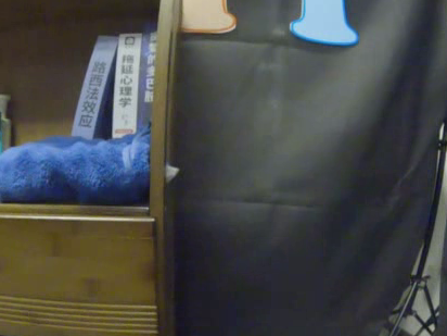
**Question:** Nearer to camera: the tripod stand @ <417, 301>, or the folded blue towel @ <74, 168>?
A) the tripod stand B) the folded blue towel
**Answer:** B

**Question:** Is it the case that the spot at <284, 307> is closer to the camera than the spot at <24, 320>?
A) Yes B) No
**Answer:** B

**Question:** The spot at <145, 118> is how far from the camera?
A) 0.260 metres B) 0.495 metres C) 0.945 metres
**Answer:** B

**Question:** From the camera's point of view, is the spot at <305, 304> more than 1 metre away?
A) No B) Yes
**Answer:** A

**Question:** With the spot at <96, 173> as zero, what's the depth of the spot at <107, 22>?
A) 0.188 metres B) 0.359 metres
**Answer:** B

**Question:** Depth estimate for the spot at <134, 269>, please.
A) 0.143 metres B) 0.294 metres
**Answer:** B

